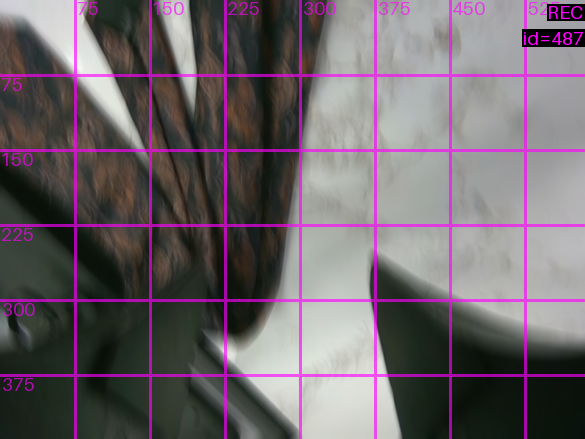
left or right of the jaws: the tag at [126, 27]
left
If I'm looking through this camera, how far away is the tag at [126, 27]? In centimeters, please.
16.1
